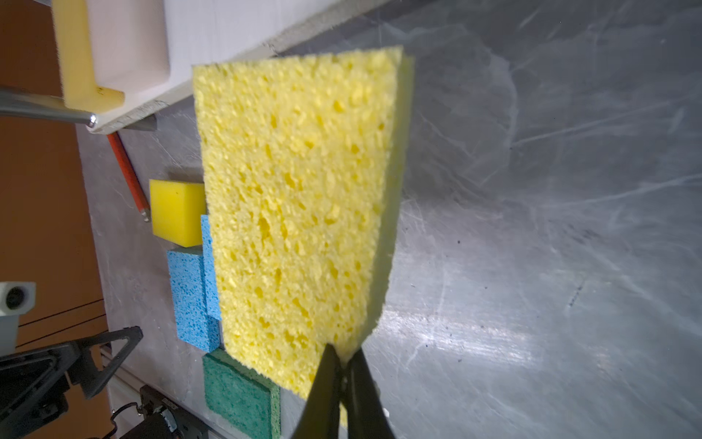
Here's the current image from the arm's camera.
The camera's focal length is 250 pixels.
Input: What is the true 3D distance from the surface at <497, 179> to the surface at <81, 405>?
A) 0.479 meters B) 1.738 meters C) 0.913 meters D) 3.311 meters
Output: C)
Input: Could you estimate how far the surface at <201, 27> is from the camera?
A) 0.104 meters B) 0.177 meters
Output: B)
Input: For the log: distance between the surface at <291, 381> and the surface at <488, 96>?
A) 0.104 meters B) 0.059 meters C) 0.324 meters D) 0.184 meters
Output: D)
Input: How much distance lies between the surface at <266, 259> and the surface at <185, 212>, point to point?
A) 0.254 meters B) 0.471 meters C) 0.875 meters
Output: A)
Input: Which is the more distant of the surface at <185, 212> and the surface at <266, 259>?
A) the surface at <266, 259> B) the surface at <185, 212>
Output: B)
Input: Which one's nearer, the surface at <488, 96> or the surface at <81, 405>?
A) the surface at <488, 96> B) the surface at <81, 405>
Output: A)
Input: Which of the surface at <291, 381> and the surface at <497, 179> is at the front, depth-wise?
A) the surface at <291, 381> B) the surface at <497, 179>
Output: A)
